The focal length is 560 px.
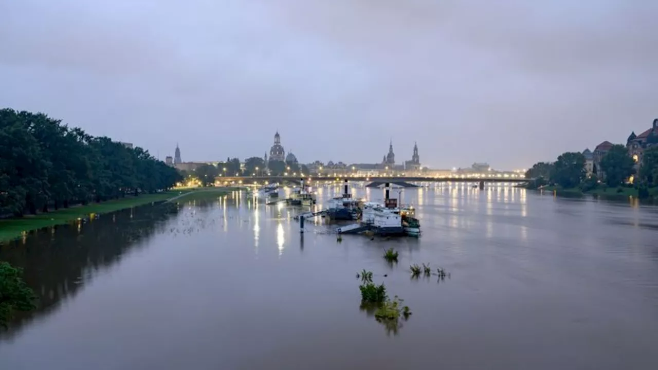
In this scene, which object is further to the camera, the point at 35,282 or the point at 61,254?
the point at 61,254

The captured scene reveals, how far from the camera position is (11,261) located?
42344 mm

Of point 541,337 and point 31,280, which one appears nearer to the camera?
point 541,337

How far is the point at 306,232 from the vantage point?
70438mm

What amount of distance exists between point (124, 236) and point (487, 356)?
48287 mm

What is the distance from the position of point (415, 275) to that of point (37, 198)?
50651mm

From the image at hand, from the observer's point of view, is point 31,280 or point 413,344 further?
point 31,280

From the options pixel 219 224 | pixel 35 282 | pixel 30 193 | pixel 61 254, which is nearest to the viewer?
pixel 35 282

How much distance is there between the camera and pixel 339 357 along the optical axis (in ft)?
78.5

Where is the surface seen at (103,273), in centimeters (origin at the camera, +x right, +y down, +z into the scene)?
(-1645, 647, 4059)

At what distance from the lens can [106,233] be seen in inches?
2515

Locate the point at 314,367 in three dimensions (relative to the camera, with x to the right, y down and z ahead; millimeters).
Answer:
(-582, 7521, 22891)

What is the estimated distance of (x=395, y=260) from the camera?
159ft

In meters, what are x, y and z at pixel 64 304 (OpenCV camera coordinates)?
(-14.79, 6.71, 31.11)

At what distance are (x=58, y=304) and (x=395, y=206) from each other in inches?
1988

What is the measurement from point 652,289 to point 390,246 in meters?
25.7

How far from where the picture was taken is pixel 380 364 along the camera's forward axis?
2314 centimetres

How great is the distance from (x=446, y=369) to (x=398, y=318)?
6946mm

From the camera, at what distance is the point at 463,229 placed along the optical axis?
7550cm

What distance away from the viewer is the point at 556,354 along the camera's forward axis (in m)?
24.4

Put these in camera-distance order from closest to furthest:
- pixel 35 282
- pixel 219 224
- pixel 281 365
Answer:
pixel 281 365, pixel 35 282, pixel 219 224

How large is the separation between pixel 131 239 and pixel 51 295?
27761 millimetres

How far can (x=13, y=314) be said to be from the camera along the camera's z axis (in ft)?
92.3
